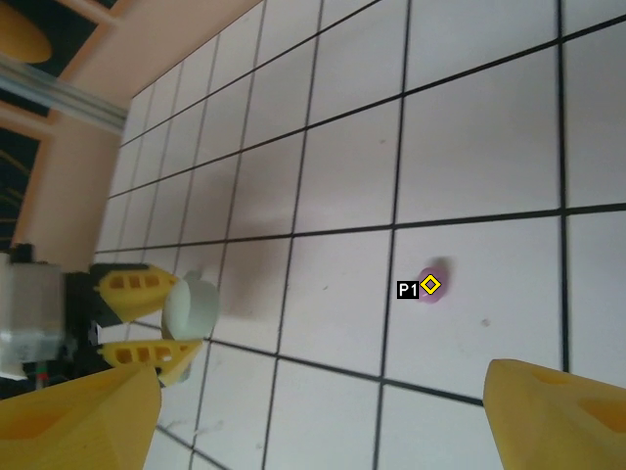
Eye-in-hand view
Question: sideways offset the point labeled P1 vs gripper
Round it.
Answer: Right by 7 cm.

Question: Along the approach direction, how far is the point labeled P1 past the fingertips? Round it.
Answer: Approximately 12 cm.

